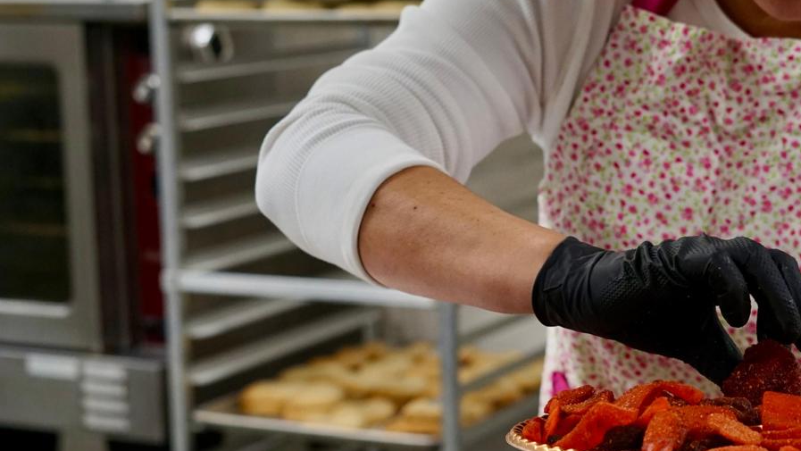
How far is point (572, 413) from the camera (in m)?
1.158
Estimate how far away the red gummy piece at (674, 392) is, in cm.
119.3
